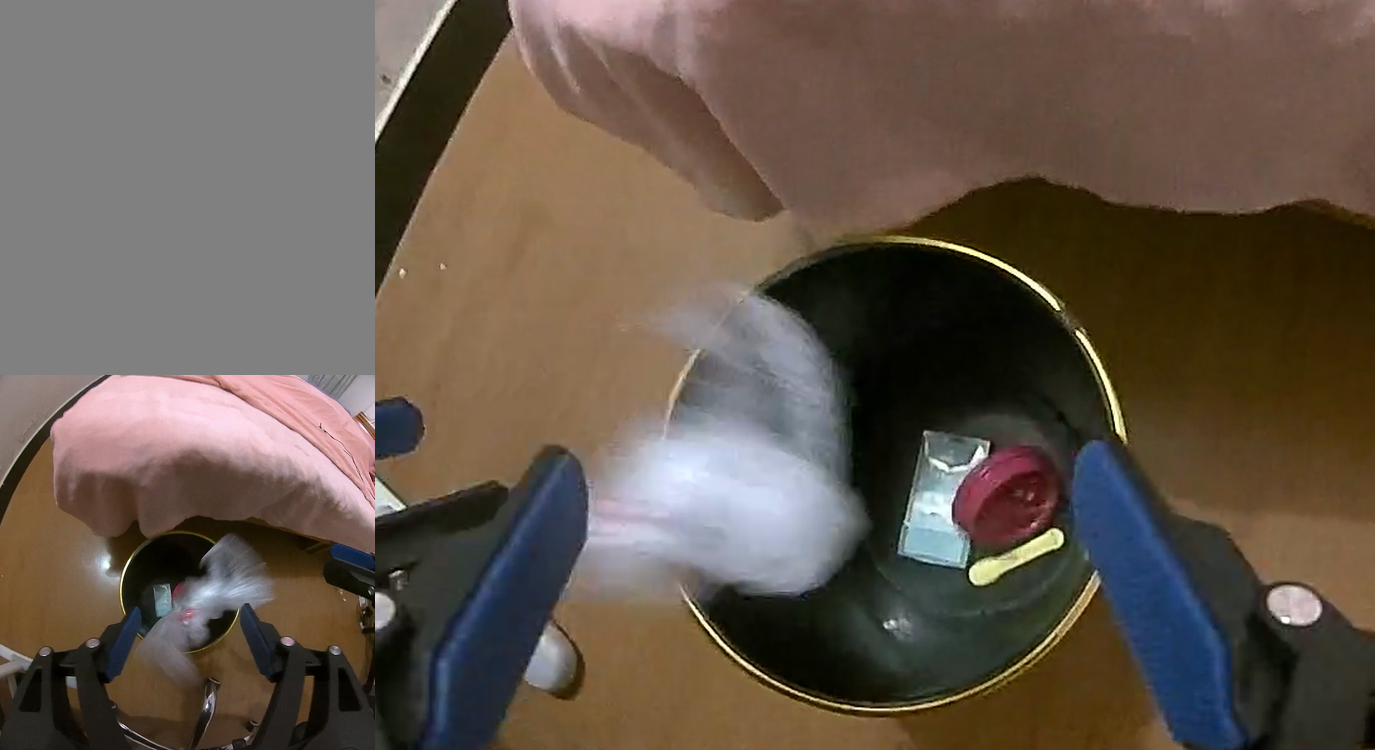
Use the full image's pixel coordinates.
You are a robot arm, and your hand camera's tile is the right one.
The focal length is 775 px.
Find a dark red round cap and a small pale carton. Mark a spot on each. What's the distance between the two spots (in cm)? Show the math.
Dark red round cap: pixel (1014, 497), depth ≈ 49.1 cm
Small pale carton: pixel (938, 497), depth ≈ 51.5 cm
Gap in the image plane ≈ 4.8 cm
Depth gap = 51.5 - 49.1 = 2.4 cm
Total distance = √(gap in the image plane² + depth gap²) = √(4.8² + 2.4²) = 5.4 cm
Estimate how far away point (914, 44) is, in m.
0.277
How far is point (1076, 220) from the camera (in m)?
0.612
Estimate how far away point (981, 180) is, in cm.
38.5
